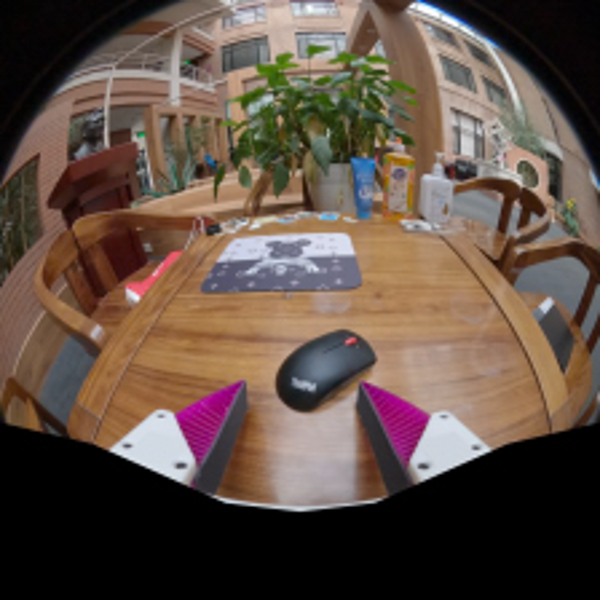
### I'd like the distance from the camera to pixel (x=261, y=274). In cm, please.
Somewhere near 37.3 cm.

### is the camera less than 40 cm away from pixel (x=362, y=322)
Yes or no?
Yes

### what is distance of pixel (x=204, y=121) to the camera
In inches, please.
Roughly 191.7 in from the viewpoint.

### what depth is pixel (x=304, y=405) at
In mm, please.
It's 185 mm away.

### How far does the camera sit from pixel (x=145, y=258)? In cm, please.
Approximately 157.1 cm.

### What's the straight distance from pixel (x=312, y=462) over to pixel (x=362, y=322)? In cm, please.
About 16.9 cm, straight-line.

